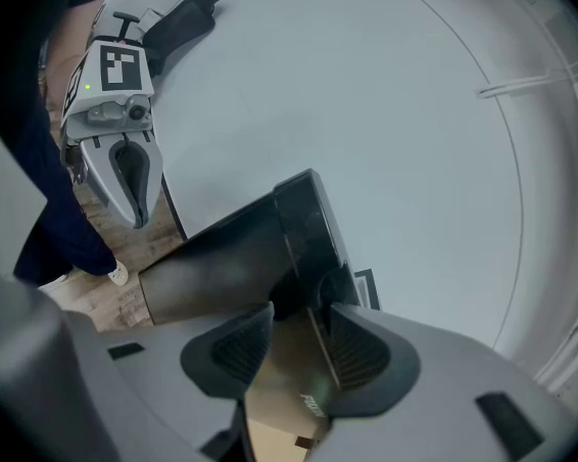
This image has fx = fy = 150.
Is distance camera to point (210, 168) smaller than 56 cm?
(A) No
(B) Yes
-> A
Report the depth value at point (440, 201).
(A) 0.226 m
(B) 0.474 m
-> B
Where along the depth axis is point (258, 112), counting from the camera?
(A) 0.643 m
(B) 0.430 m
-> A
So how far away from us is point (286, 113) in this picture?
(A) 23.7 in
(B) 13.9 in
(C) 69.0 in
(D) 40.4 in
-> A
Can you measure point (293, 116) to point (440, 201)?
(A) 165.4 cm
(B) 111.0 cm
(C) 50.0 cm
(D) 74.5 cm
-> D
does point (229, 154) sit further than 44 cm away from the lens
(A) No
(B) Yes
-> B
